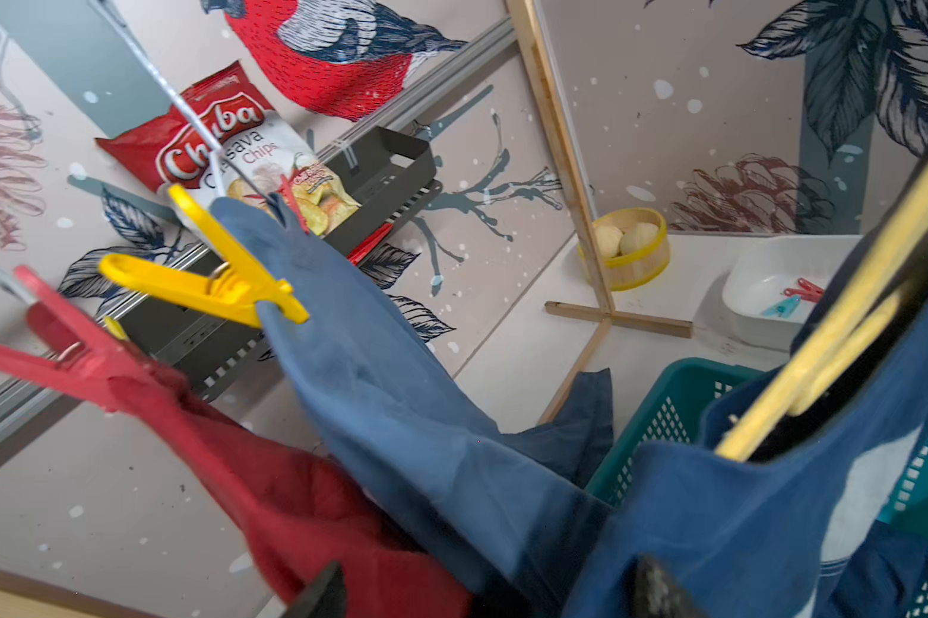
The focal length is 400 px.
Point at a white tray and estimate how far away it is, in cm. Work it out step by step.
Pixel: (776, 260)
Endpoints: (740, 337), (807, 235)
Size in the image = sqrt((807 - 740)^2 + (337 - 235)^2) = 122 px
Actual size: about 17.5 cm
Distance = focal length * actual size / size in the image = 400 * 17.5 / 122 = 57.4 cm
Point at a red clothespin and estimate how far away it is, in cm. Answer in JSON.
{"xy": [95, 359], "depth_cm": 12.1}
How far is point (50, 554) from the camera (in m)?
0.481
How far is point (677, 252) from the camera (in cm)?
75.3
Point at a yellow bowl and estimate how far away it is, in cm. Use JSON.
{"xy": [637, 268], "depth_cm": 71.8}
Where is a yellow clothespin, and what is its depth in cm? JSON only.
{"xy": [225, 295], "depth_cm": 12.6}
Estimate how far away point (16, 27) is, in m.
0.388
